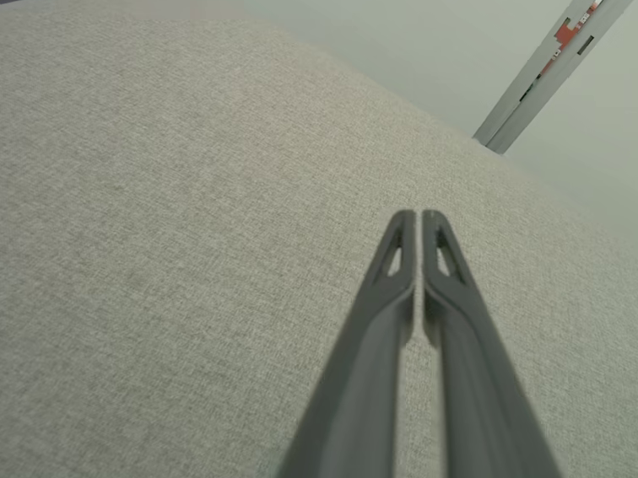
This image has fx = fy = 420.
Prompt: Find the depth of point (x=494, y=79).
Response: about 25.8 inches

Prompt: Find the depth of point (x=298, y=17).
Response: about 27.4 inches

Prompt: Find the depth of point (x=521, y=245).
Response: about 11.9 inches

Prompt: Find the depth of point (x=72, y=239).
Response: about 7.9 inches

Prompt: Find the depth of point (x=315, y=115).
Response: about 12.7 inches

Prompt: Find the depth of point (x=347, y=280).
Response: about 8.9 inches

